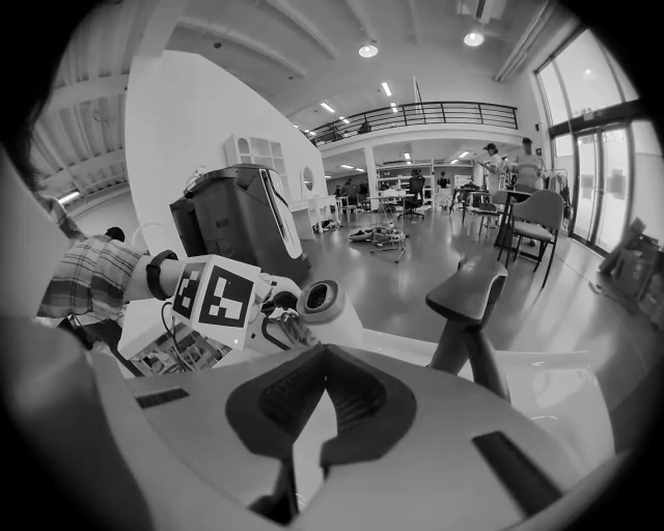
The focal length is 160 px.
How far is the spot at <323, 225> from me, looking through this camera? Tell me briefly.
About 3.51 m.
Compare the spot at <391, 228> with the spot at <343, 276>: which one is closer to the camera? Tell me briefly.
The spot at <343, 276> sits closer.
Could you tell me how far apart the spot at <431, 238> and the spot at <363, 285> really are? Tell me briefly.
I get 1.61 m.
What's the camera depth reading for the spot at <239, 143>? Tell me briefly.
1.57 m from the camera.
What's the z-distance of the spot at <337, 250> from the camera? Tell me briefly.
About 2.13 m from the camera.
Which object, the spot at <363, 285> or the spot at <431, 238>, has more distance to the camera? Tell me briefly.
That's the spot at <431, 238>.
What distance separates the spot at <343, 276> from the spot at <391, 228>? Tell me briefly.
~1.19 m
